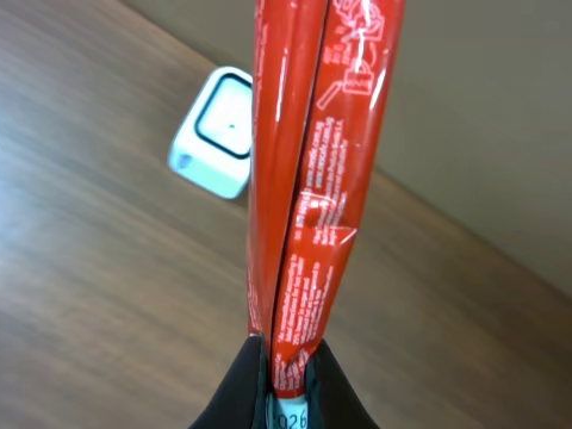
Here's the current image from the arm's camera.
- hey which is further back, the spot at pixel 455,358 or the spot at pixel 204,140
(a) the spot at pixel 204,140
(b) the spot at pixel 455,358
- b
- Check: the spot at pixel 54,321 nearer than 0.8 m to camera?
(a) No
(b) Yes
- b
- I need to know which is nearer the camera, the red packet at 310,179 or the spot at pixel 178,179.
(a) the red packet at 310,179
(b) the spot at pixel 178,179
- a
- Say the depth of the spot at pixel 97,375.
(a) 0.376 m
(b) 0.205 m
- a
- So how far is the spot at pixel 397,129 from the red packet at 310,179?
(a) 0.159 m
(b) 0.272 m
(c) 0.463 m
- c
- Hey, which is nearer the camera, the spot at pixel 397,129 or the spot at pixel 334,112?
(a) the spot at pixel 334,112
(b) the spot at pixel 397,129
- a
